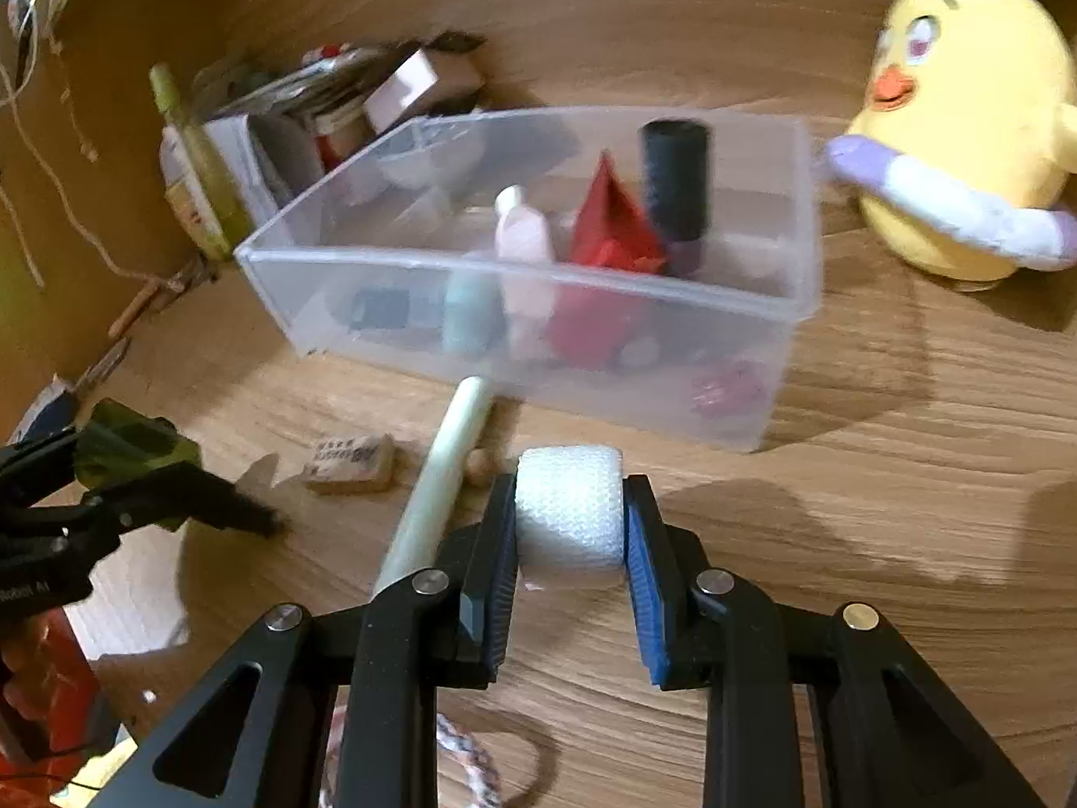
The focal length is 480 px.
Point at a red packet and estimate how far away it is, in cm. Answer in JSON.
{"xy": [589, 327], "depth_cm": 15.0}
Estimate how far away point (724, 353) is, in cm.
13.6
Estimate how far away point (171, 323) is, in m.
0.339
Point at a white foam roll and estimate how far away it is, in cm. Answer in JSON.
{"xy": [567, 496], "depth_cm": 10.8}
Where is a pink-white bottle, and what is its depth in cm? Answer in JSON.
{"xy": [524, 239], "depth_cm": 26.5}
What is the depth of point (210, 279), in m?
0.373
